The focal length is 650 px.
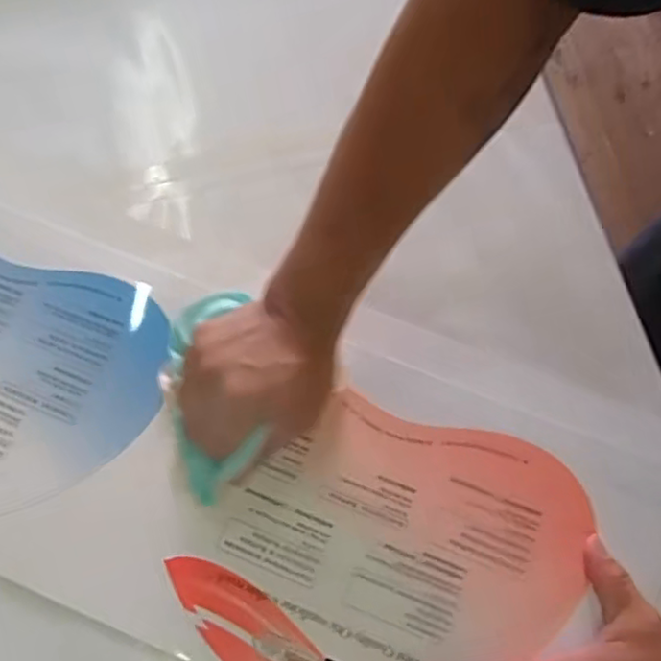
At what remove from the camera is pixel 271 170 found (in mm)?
534

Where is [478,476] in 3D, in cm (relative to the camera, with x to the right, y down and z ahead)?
(10.0, 10.3, 44.5)

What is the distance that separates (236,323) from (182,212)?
13.3 centimetres

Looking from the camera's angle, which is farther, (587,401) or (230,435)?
(587,401)

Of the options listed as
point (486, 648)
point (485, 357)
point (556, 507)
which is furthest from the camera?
point (485, 357)

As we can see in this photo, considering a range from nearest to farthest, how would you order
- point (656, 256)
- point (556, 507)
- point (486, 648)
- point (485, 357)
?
point (486, 648) < point (556, 507) < point (485, 357) < point (656, 256)

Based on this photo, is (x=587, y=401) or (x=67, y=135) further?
(x=67, y=135)

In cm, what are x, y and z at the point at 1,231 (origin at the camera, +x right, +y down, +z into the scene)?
(-25.0, -7.1, 49.2)

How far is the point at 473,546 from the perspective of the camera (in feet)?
1.390

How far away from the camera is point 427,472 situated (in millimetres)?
443

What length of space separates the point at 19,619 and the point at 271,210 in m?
0.346

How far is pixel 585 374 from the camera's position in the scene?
0.484m

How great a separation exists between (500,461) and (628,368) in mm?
120

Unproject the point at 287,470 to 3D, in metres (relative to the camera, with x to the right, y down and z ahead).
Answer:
(-0.030, 0.098, 0.435)

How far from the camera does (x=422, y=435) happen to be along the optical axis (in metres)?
0.453

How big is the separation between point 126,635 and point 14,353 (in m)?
0.216

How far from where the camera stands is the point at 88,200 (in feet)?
1.664

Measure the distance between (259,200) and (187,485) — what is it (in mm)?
230

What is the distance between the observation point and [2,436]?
42.9 cm

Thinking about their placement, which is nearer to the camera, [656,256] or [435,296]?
[435,296]

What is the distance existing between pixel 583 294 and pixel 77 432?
0.383 m

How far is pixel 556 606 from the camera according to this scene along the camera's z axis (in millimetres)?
406

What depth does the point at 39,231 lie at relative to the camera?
49.5 centimetres
